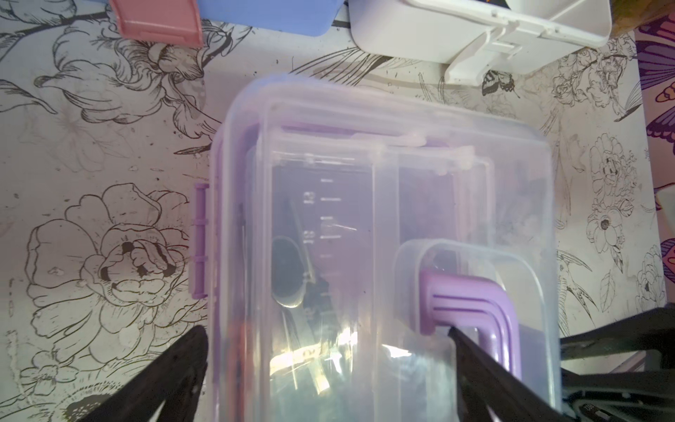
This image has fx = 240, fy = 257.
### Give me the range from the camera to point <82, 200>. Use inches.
5.8 inches

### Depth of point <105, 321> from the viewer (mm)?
150 millimetres

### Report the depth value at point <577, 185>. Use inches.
13.0 inches

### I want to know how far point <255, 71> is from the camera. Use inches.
7.3 inches

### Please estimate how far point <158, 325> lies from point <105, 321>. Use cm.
2.9 centimetres

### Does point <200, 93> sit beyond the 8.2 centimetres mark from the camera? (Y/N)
Y

